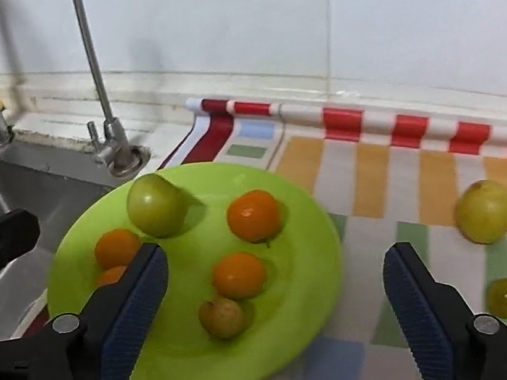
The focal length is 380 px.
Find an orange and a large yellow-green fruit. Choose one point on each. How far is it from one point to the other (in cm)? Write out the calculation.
Orange: at (255, 213), depth ≈ 27.0 cm
Large yellow-green fruit: at (484, 210), depth ≈ 25.3 cm
Difference in the image plane ≈ 17.2 cm
Depth difference = 27.0 − 25.3 = 1.7 cm
Total distance = √(difference in the image plane² + depth difference²) = √(17.2² + 1.7²) = 17.3 cm
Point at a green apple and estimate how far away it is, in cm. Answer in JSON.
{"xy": [155, 205], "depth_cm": 27.8}
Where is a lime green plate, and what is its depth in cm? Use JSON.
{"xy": [179, 366], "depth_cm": 19.5}
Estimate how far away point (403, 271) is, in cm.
9.9
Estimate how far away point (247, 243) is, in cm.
28.7
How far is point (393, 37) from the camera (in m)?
0.350
